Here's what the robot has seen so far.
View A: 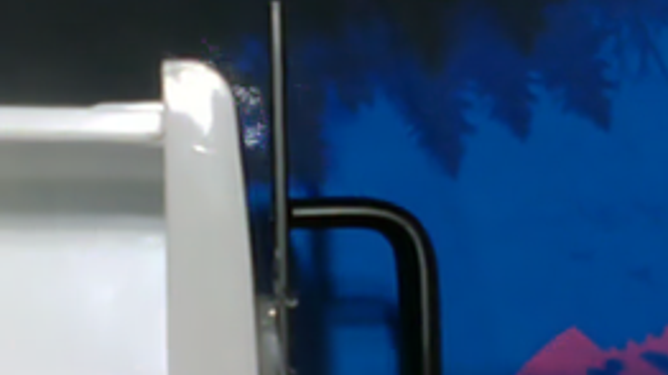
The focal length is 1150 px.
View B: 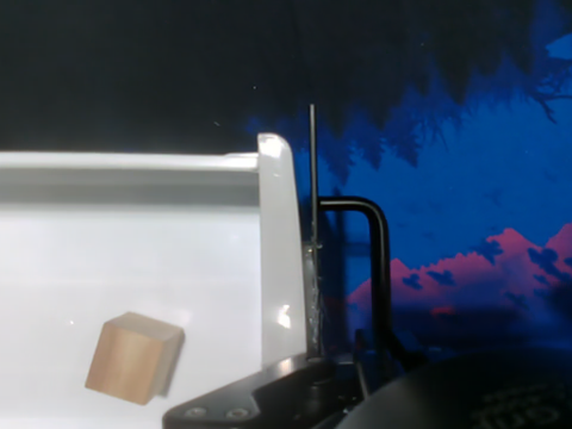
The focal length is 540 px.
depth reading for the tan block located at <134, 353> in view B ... 9.8 inches
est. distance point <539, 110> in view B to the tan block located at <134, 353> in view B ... 11.5 inches
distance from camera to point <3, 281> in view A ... 10.9 inches
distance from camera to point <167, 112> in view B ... 14.7 inches
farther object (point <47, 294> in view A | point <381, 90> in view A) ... point <381, 90> in view A
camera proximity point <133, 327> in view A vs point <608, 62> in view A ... point <133, 327> in view A
